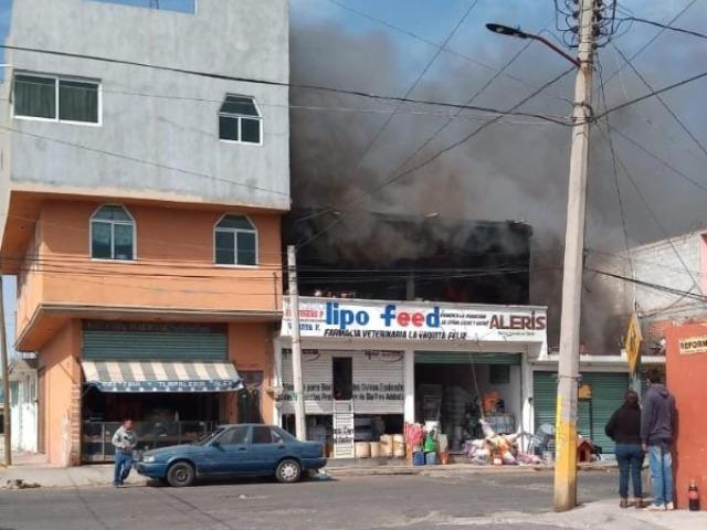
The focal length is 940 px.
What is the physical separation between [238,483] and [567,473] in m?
9.54

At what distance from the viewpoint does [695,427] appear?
37.9 feet

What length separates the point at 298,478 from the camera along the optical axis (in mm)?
20344

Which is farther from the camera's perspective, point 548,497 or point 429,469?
point 429,469

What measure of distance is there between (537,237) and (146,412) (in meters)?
14.8

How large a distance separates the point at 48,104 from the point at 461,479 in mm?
13754

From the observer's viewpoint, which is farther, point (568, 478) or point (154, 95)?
point (154, 95)

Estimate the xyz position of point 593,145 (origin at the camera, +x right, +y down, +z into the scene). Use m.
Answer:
(7.94, -3.96, 31.19)

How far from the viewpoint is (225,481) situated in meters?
20.3

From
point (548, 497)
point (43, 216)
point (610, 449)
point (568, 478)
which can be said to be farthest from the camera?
point (610, 449)

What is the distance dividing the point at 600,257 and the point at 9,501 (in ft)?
79.3

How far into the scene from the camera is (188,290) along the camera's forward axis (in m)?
25.6

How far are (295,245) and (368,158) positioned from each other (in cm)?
485

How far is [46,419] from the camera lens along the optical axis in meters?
30.5

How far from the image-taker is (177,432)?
25719 millimetres

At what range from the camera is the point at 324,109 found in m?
29.5

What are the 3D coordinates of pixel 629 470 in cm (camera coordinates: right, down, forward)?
(353, 264, 1209)

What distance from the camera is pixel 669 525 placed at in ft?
34.2

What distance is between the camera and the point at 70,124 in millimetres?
24047

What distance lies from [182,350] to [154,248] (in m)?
2.96

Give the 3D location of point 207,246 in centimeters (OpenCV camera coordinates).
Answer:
(-405, -50, 2616)

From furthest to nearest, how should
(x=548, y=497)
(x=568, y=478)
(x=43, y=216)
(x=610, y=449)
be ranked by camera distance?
(x=610, y=449) > (x=43, y=216) > (x=548, y=497) > (x=568, y=478)

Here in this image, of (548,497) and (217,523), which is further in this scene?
(548,497)
